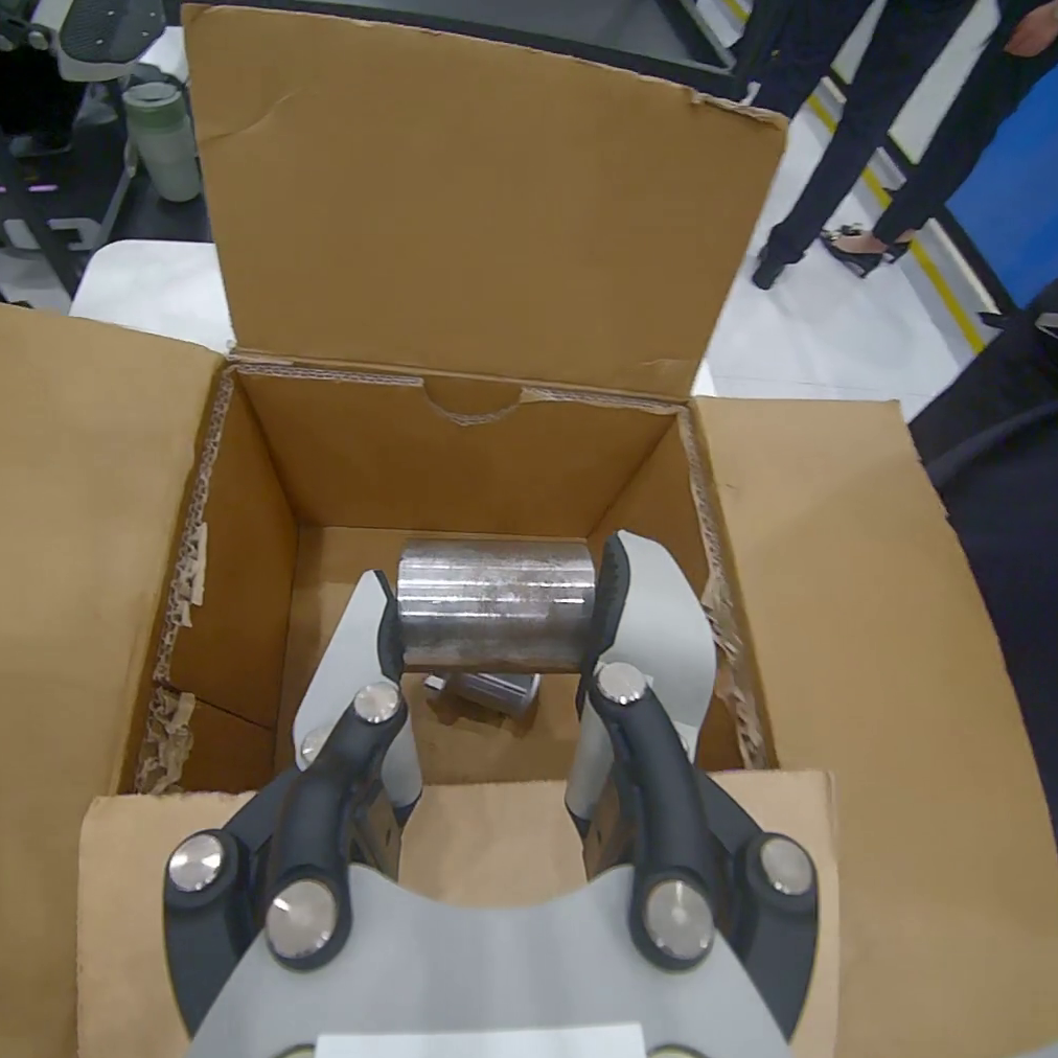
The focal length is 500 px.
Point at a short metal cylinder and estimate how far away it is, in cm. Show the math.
Pixel: (489, 617)
Edge pixels: (495, 673), (496, 538)
Apparent span = sqrt((496 - 495)**2 + (673 - 538)**2) = 135 px
Real span ~ 3.3 cm
Depth = focal length * real span / apparent span = 500 * 3.3 / 135 = 12.2 cm
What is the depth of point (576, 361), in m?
0.244
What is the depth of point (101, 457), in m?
0.183
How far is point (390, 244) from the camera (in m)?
0.195
